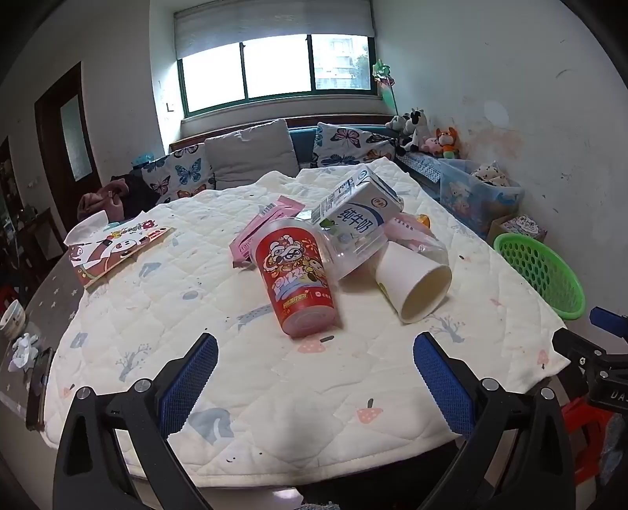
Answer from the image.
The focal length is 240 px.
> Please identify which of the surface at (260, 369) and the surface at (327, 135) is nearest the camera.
The surface at (260, 369).
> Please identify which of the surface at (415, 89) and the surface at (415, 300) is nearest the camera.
The surface at (415, 300).
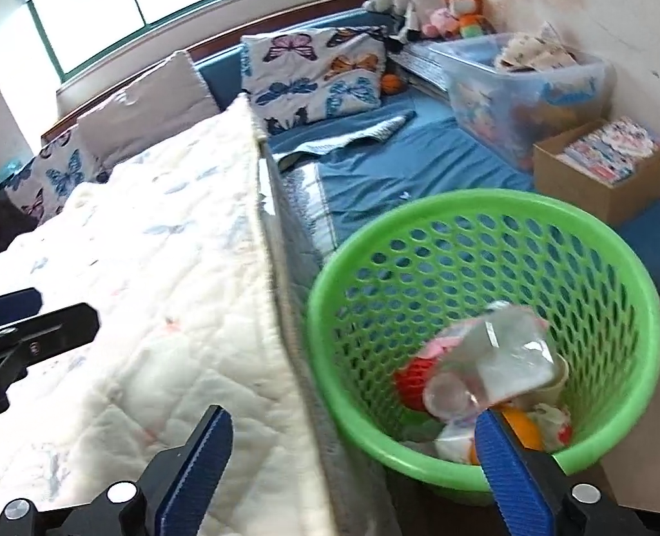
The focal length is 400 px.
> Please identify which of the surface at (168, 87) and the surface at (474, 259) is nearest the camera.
The surface at (474, 259).
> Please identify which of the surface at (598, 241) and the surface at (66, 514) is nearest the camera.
The surface at (66, 514).
